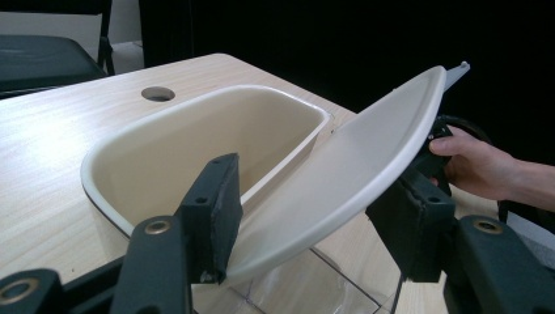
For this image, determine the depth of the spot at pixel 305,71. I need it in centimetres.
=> Somewhere near 91.5 cm.
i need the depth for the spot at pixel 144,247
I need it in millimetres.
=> Looks like 61 mm.
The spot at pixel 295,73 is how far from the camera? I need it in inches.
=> 37.2 in from the camera.
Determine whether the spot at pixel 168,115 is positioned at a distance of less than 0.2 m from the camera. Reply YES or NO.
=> YES.
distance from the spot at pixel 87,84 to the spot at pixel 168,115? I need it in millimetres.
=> Somewhere around 348 mm.
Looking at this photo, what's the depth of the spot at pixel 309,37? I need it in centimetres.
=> 86.5 cm.
